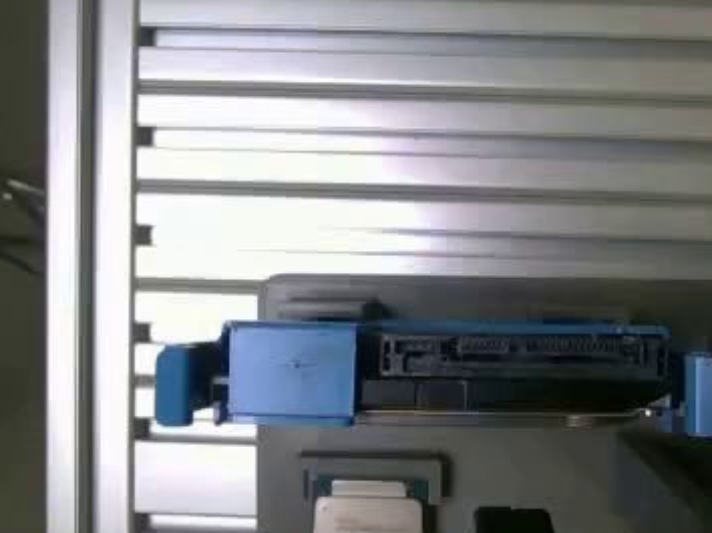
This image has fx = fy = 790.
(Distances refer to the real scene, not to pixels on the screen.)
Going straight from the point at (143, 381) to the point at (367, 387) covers 0.196 meters.
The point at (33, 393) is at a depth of 1.198 meters.
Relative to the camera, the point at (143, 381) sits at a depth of 0.339 meters.
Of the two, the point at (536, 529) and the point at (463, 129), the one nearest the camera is the point at (536, 529).
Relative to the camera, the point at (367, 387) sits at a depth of 0.167 meters.
